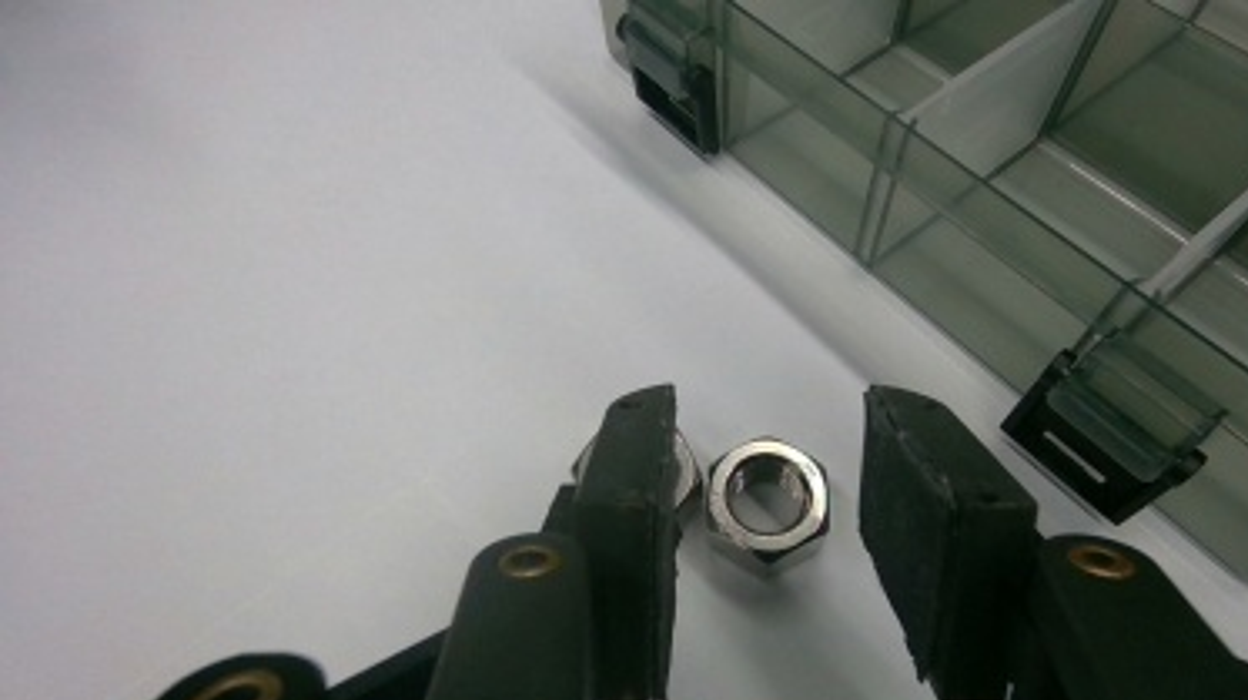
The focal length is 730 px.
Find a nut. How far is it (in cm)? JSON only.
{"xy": [764, 500], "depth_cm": 13.6}
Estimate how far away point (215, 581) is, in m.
0.13
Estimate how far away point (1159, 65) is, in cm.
14.8
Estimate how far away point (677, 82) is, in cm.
15.7
